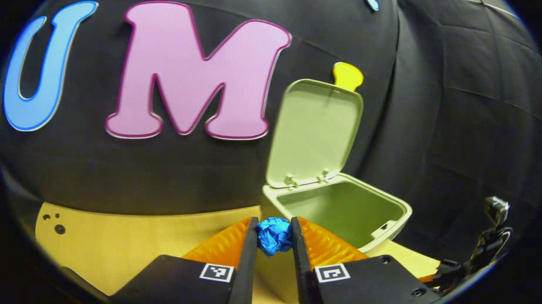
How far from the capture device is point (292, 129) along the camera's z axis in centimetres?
25.9

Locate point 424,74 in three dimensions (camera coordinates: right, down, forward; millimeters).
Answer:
(644, -346, 520)

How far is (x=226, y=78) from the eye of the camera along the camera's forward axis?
0.352 m

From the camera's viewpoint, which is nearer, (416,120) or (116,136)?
(116,136)

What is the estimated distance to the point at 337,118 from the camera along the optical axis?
0.971 ft

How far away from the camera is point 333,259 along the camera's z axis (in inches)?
3.07

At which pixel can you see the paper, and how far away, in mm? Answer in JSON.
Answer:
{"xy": [273, 235], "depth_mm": 125}

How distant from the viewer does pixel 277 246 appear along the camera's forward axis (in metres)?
0.117

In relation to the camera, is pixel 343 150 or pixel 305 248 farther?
pixel 343 150

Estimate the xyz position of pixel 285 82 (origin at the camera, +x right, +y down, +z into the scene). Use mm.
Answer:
(36, -191, 425)

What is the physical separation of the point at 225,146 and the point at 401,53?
31.34 inches

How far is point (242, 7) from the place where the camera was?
284mm

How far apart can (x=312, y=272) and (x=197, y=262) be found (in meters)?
0.052

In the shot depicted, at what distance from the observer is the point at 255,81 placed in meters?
0.384

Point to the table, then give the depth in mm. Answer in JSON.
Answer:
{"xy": [132, 238], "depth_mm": 349}

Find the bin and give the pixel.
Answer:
[343, 209]

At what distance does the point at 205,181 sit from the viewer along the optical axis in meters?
0.457

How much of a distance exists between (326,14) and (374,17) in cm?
29.6

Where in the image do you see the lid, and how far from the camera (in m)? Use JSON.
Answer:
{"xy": [314, 131], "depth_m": 0.282}

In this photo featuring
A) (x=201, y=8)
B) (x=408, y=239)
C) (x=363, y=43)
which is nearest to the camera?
(x=201, y=8)

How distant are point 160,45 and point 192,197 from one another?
425 mm
